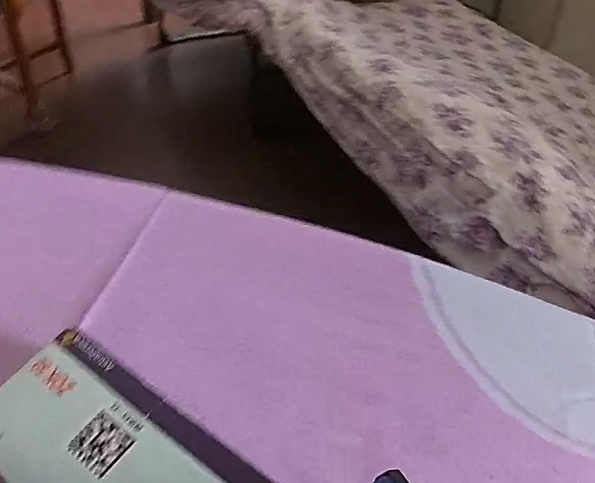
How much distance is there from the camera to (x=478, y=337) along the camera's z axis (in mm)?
177

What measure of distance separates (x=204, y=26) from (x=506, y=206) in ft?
2.91

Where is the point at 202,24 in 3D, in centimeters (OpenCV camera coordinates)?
(-20.1, -54.4, 113.2)

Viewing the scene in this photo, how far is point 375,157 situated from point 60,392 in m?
0.67

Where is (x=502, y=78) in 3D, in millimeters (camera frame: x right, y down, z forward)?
(444, -353, 948)

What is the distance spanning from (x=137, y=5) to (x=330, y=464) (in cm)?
225.2

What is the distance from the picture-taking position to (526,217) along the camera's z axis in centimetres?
53.3

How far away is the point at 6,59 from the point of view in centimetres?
151.6

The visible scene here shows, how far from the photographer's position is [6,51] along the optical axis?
61.77 inches

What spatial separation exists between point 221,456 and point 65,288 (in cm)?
9.6

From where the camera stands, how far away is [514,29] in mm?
1423

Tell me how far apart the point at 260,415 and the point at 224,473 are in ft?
0.13

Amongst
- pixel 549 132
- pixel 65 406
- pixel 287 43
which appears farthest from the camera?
pixel 287 43

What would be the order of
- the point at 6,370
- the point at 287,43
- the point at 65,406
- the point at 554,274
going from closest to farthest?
1. the point at 65,406
2. the point at 6,370
3. the point at 554,274
4. the point at 287,43

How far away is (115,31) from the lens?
1.70m

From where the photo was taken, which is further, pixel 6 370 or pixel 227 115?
pixel 227 115

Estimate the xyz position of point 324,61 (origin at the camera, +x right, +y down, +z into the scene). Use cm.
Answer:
(5.8, -30.3, 80.1)

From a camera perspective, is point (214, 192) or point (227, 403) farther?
point (214, 192)

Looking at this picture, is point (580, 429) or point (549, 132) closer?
point (580, 429)

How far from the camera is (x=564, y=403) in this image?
16.1 centimetres

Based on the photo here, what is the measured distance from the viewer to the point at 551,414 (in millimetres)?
157

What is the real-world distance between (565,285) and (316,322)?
42.0 cm

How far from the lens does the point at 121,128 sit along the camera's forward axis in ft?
3.85
